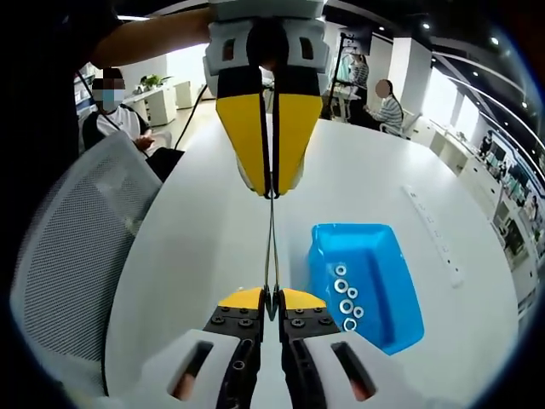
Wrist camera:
[request] Say the depth of the surface at (151, 273). Tell me briefly.
[reply] Its depth is about 19.5cm.
[request] Is the surface at (192, 92) nearer to the camera than the surface at (400, 152), or the other way round? Tell me briefly.
[reply] Looks like the surface at (400, 152).
[request] Quick one: depth of the surface at (253, 278)? Tell me briefly.
[reply] 21.2cm or so.
[request] Judging from the image, how far is the surface at (151, 273) from the surface at (192, 92)? Tell me briefly.
[reply] I get 422.9cm.
[request] I'm checking: the surface at (385, 112) further than 85cm from the camera?
[reply] yes
[request] I'd like the distance from the camera to the surface at (146, 196). Tell me briefly.
[reply] Somewhere near 29.3cm.
